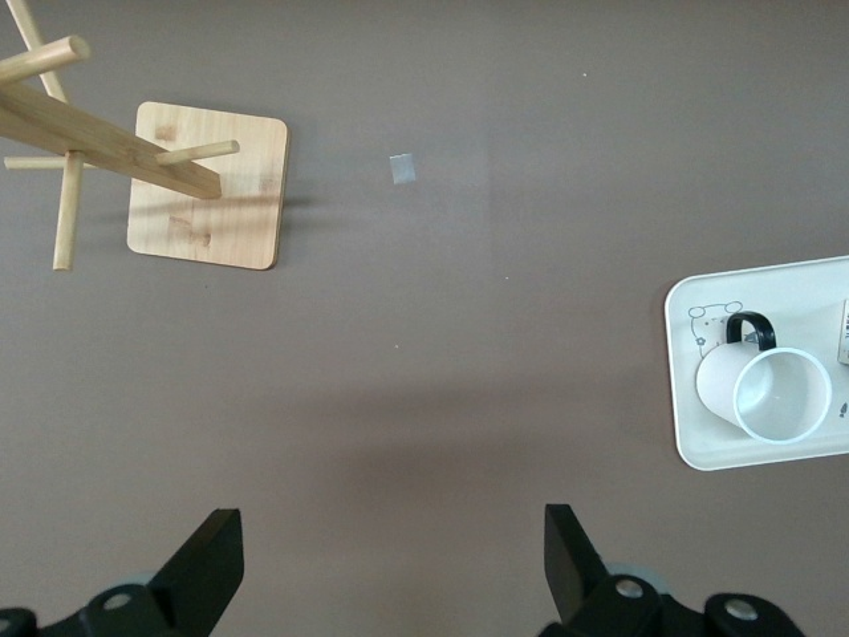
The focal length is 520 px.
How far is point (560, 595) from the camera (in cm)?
12.9
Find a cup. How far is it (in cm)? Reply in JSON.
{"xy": [771, 390], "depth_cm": 56.2}
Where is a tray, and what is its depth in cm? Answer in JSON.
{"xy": [800, 297], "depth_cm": 56.0}
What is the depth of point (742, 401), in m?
0.562
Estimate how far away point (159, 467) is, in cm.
58.3
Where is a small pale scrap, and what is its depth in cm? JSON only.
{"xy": [402, 162], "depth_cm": 55.1}
